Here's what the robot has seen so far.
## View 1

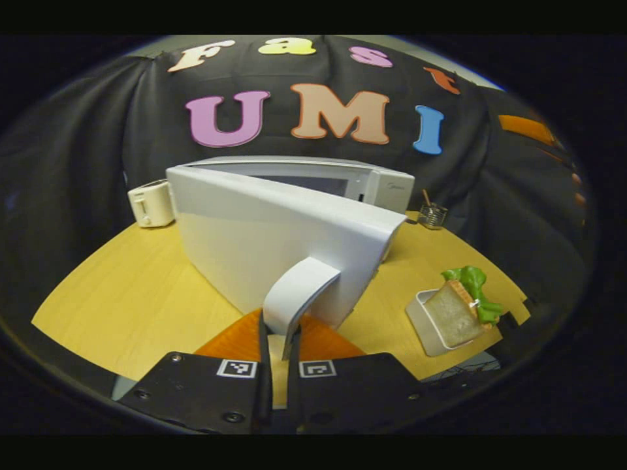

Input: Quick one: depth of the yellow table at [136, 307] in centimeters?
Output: around 22.2 cm
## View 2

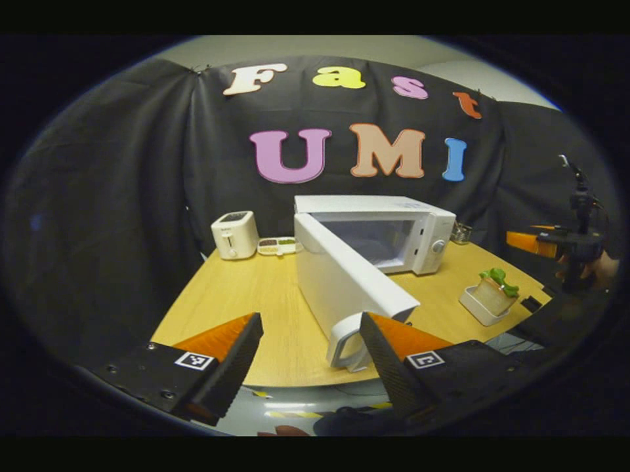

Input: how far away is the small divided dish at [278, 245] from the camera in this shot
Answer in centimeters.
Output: around 79.1 cm
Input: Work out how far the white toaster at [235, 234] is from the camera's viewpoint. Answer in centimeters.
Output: around 63.8 cm
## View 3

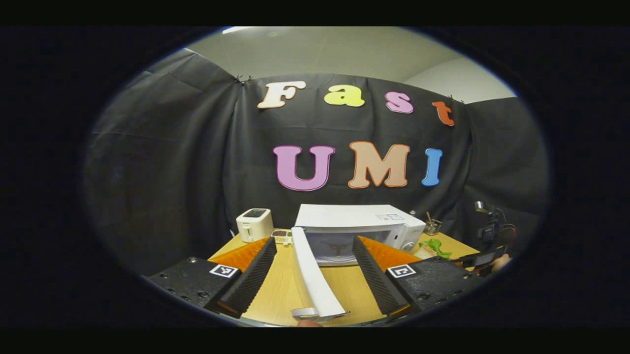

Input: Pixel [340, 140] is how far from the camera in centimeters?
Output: around 70.2 cm
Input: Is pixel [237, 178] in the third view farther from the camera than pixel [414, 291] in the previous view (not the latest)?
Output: yes
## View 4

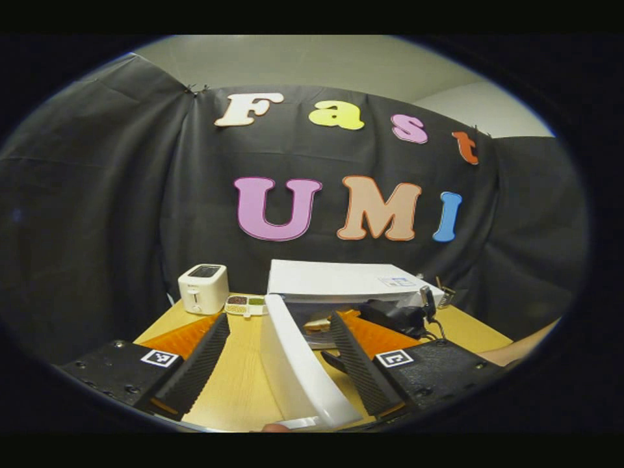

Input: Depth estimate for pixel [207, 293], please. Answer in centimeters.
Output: around 51.8 cm
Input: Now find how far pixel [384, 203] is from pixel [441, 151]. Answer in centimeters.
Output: around 42.4 cm
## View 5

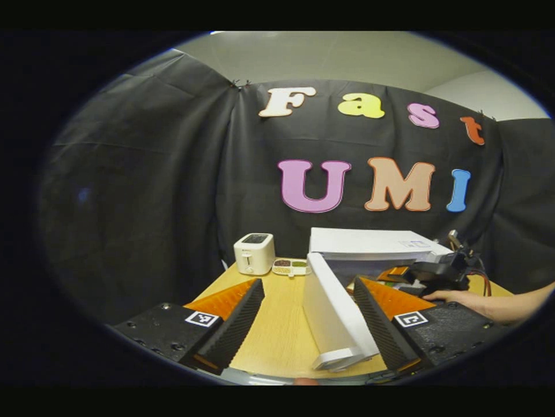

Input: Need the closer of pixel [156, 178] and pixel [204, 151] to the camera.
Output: pixel [156, 178]
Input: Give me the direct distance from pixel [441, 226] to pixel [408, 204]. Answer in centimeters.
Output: around 26.0 cm
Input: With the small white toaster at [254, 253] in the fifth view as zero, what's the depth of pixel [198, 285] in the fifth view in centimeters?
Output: around 16.1 cm
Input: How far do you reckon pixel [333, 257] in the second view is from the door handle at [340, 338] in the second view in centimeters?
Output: around 11.7 cm
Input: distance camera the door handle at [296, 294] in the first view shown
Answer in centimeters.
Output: around 10.8 cm
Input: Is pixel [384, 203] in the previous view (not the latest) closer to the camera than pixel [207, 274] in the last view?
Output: yes
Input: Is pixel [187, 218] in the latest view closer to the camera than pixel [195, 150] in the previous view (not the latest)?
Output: no
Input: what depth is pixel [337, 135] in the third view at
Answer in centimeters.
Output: around 69.9 cm
